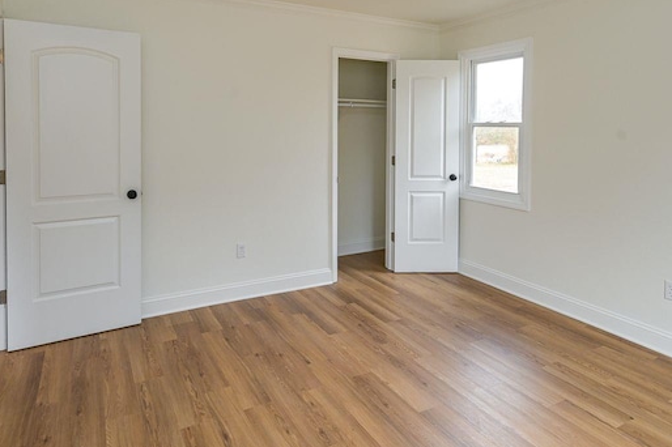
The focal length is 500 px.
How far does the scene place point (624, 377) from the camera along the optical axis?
2945 millimetres

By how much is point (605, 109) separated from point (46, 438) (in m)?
3.98

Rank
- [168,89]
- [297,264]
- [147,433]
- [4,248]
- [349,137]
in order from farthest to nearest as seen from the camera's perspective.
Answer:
[349,137], [297,264], [168,89], [4,248], [147,433]

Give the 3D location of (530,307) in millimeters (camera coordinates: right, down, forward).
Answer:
(1626, 706, 4153)

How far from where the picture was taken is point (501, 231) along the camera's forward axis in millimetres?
4632

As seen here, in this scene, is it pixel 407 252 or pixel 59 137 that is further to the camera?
pixel 407 252

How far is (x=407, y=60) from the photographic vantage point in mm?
4933

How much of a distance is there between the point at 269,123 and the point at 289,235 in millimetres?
1023

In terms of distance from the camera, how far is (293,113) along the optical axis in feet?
14.8

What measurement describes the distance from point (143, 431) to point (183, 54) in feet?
9.18

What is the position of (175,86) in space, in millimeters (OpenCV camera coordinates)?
(-1243, -1061, 3960)

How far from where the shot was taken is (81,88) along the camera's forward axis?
3.45 m

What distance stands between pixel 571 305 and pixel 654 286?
689mm

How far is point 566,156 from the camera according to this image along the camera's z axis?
155 inches

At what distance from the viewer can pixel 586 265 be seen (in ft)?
12.5

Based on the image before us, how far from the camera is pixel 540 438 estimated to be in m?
2.34

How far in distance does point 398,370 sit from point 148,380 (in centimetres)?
147

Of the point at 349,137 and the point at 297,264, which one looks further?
the point at 349,137

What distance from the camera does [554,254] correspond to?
4.08m

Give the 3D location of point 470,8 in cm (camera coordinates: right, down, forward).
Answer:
(118, -189, 442)

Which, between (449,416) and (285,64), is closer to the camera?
(449,416)

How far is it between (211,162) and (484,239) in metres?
2.64

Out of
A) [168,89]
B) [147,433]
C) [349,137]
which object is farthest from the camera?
[349,137]
